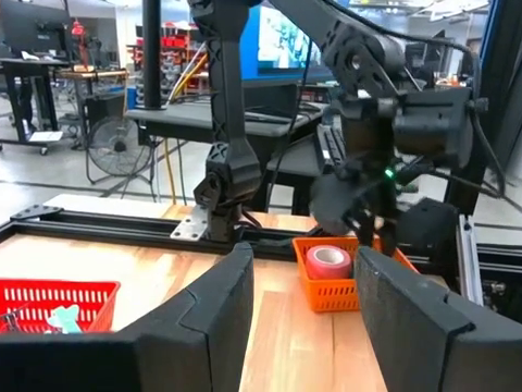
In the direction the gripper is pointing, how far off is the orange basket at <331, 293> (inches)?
around 11.0in
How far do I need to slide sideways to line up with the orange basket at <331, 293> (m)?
0.061m to the right
